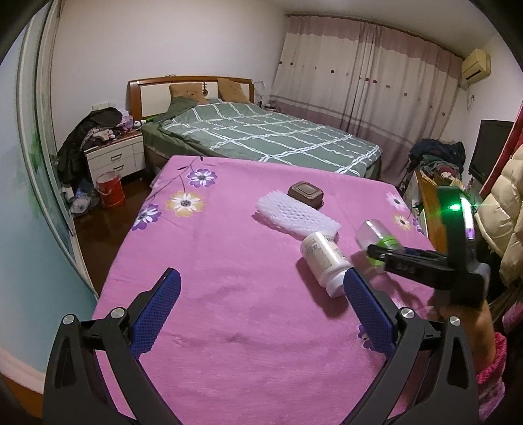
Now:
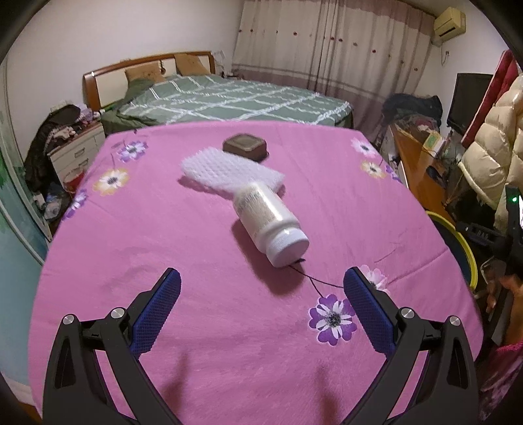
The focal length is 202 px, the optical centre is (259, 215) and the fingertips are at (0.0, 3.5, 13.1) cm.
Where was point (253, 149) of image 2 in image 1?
[314, 197]
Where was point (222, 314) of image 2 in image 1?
[301, 326]
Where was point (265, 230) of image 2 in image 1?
[329, 271]
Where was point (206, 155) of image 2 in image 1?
[275, 197]
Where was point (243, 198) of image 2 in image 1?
[314, 243]
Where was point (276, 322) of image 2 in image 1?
[337, 333]
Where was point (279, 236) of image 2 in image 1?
[338, 276]
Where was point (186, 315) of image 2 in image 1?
[276, 327]
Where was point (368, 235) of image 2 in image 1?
[397, 276]
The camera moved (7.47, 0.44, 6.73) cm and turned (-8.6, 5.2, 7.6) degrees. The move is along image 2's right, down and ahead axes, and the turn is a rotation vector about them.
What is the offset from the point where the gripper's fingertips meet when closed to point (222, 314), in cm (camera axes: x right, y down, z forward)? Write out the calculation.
Same point in image 1: (301, 326)
Lens distortion: too large to triangulate
Depth ≈ 15.5 cm
Right of the camera ≈ -3.1 cm
Down from the camera ≈ 8.5 cm
Offset = (right, down, depth) - fingertips = (-3.1, 8.5, 15.5) - (0.0, 3.5, 13.1) = (-3.1, 5.0, 2.4) cm
Between the fingers? no
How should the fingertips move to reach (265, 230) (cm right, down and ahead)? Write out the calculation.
Same point in image 1: (329, 271)
Lens distortion: too large to triangulate
Depth ≈ 17.8 cm
Right of the camera = (x - centre x) · depth / focal length = (265 - 259) · 17.8 / 202 = 0.5 cm
Down from the camera = (y - centre y) · depth / focal length = (230 - 215) · 17.8 / 202 = 1.3 cm
Offset = (right, down, depth) - fingertips = (0.5, 1.3, 17.8) - (0.0, 3.5, 13.1) = (0.5, -2.2, 4.7) cm
Between the fingers? no
